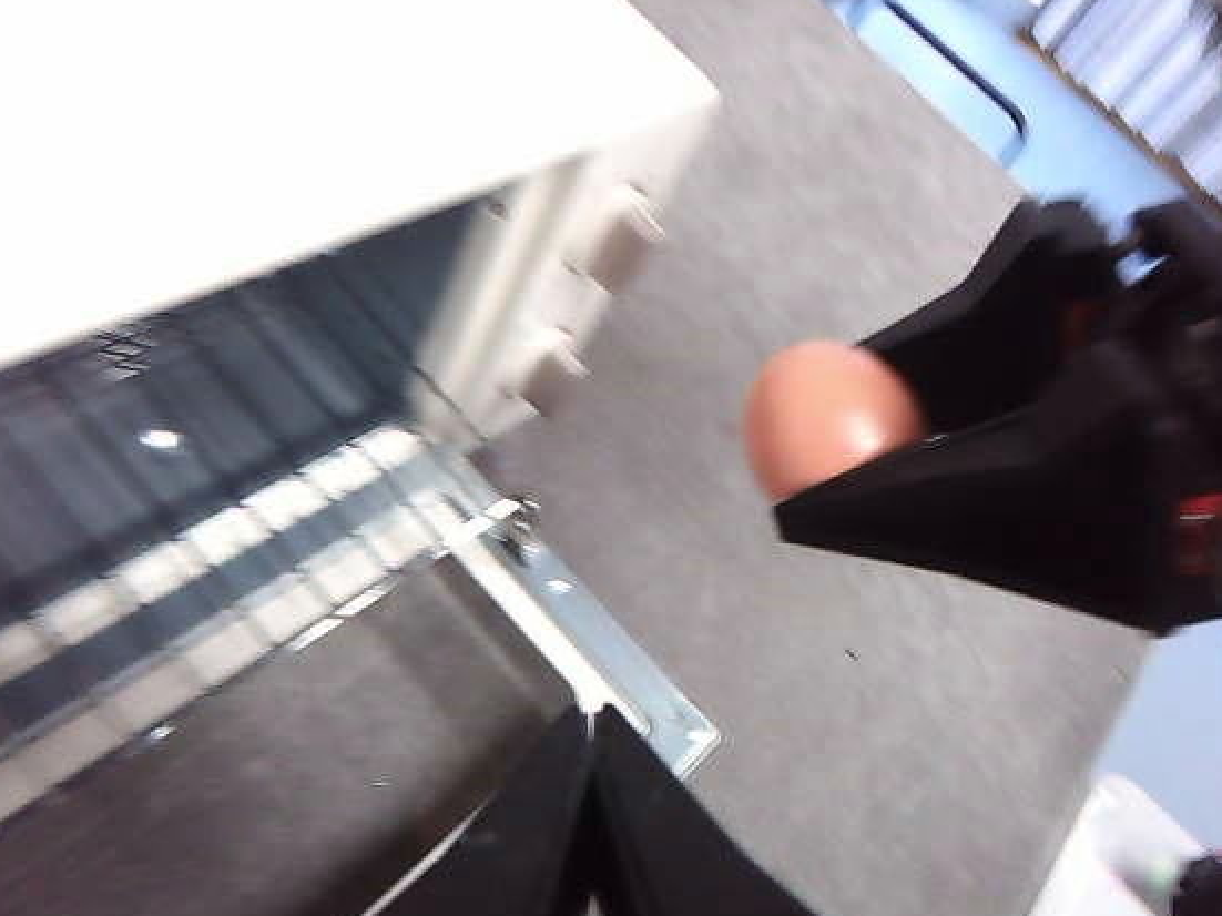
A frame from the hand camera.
Question: Do you know how wide the egg is?
A. 6.0 cm
B. 3.8 cm
Answer: B.

Question: From this vantage point, how far off is the egg?
A. 22.8 cm
B. 14.9 cm
C. 9.7 cm
D. 34.9 cm
Answer: A.

